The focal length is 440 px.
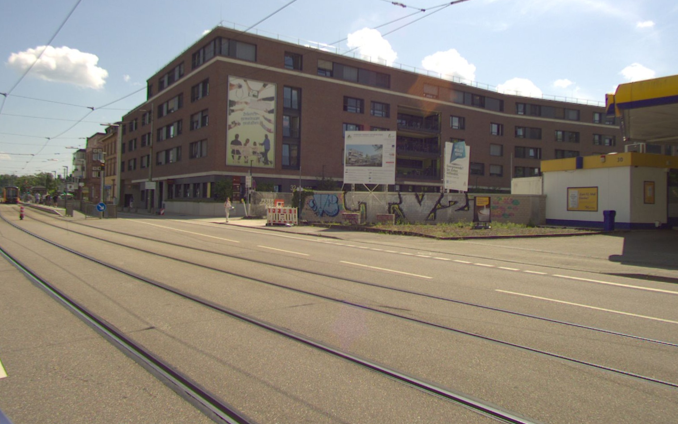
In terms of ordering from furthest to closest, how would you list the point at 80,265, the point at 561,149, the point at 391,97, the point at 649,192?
the point at 561,149
the point at 391,97
the point at 649,192
the point at 80,265

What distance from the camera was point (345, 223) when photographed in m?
25.0

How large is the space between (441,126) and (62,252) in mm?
51110

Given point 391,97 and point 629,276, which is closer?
point 629,276

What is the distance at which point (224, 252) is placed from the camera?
1239 centimetres

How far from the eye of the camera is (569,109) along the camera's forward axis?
224 feet

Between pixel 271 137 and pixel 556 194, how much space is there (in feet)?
92.0

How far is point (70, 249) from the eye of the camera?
12.4 m

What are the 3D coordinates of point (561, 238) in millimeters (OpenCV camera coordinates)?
(9236, 1058, 18527)

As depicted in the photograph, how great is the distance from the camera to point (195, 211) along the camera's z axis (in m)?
41.5

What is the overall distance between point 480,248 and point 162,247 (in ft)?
35.2

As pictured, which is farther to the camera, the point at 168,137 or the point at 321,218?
the point at 168,137

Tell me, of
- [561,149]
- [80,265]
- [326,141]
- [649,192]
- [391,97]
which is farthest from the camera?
[561,149]

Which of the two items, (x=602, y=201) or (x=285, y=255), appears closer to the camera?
(x=285, y=255)

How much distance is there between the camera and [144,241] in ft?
49.6

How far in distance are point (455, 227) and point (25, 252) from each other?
658 inches

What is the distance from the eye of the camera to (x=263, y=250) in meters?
13.2

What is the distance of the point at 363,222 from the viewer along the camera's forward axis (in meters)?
25.3

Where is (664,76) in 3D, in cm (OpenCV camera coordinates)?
(1069, -432, 1440)

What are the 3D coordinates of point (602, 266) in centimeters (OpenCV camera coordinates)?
(707, 141, 1200)

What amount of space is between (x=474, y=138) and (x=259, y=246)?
5180cm

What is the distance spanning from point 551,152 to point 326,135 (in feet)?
127

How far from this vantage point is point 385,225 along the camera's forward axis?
25.0 meters
